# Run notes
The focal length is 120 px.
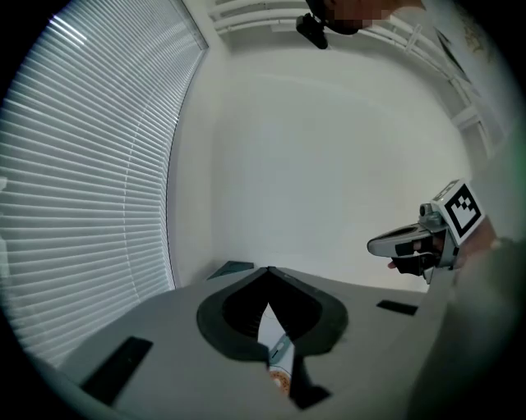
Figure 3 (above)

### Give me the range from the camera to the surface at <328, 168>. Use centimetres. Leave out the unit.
56.8

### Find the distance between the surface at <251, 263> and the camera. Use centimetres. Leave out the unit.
61.1

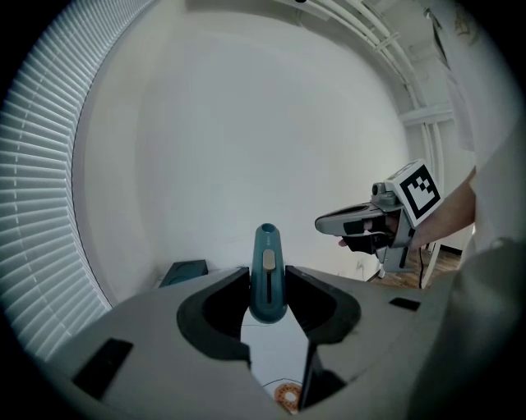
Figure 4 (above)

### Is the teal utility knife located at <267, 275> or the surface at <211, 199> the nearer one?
teal utility knife located at <267, 275>

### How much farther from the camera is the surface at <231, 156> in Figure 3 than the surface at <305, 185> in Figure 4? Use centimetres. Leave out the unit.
9.8

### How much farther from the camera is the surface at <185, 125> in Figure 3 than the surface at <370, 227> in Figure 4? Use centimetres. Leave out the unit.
31.6

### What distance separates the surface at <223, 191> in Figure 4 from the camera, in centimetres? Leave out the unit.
47.5

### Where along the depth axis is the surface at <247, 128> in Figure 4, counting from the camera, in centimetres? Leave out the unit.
46.5

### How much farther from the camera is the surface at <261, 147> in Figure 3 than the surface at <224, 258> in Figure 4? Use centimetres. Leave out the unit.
12.8

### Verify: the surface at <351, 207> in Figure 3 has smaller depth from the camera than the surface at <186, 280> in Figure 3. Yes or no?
No

